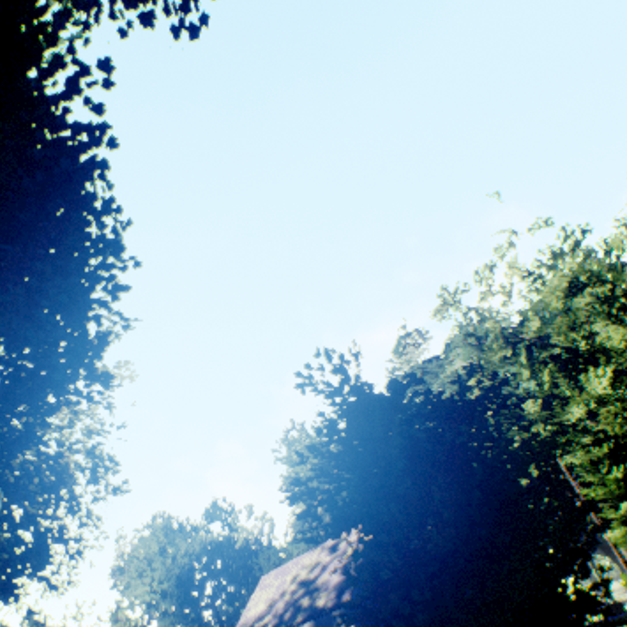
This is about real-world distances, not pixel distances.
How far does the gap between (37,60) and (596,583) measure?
14.3m

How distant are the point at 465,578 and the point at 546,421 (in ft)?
87.5

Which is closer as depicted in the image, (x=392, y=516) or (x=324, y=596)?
(x=392, y=516)

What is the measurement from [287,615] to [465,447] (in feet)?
86.3

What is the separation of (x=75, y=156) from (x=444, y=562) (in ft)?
33.2

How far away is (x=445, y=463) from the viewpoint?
949 centimetres

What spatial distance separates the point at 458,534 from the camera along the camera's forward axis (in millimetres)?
8493

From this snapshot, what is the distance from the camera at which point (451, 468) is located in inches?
359

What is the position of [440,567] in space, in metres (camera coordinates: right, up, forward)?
(1.75, -3.55, 7.79)

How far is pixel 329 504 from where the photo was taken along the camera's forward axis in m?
10.0

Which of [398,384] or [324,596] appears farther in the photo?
[324,596]

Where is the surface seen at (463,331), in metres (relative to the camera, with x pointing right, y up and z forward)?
(16.37, -2.53, 67.60)

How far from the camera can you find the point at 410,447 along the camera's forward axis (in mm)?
9966

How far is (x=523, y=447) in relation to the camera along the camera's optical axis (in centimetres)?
868

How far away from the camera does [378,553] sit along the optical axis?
8173mm

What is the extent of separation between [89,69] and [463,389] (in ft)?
29.7

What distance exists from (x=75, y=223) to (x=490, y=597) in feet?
30.3

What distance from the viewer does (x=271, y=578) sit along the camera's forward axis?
37.1 m

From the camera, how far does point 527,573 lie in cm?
826

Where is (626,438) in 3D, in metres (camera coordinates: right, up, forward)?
(16.77, -7.15, 33.40)
